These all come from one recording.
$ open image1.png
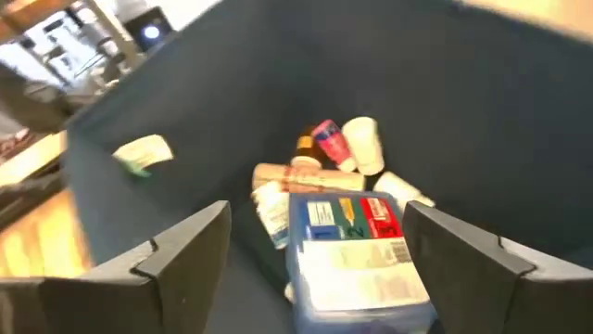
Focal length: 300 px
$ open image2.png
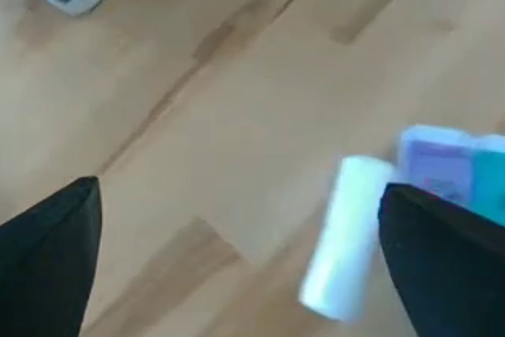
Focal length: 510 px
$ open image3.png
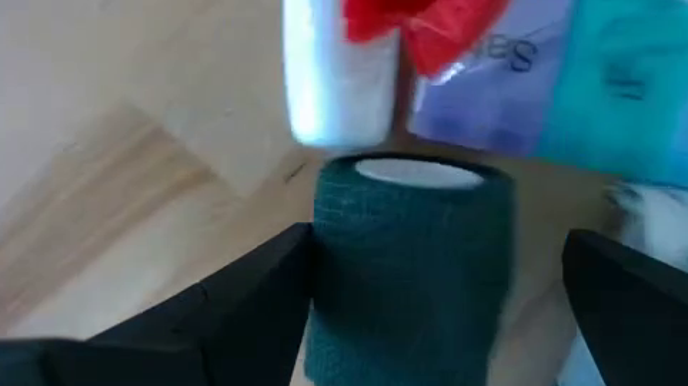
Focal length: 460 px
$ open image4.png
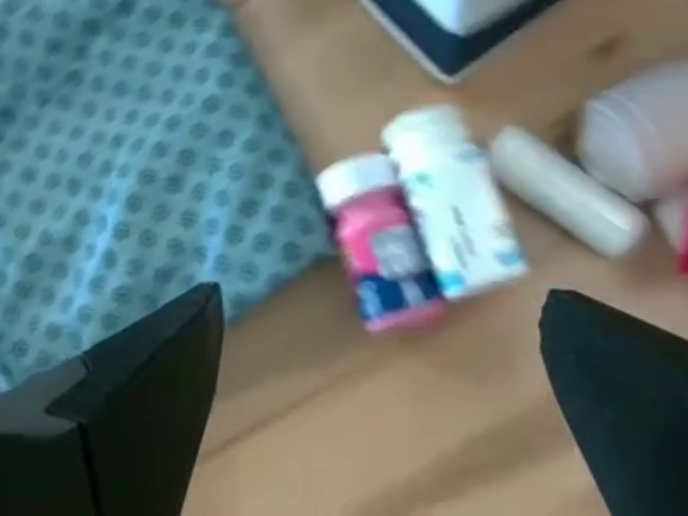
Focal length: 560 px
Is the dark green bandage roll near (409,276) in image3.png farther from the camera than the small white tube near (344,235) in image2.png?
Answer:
no
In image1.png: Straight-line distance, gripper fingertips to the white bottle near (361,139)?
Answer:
0.268m
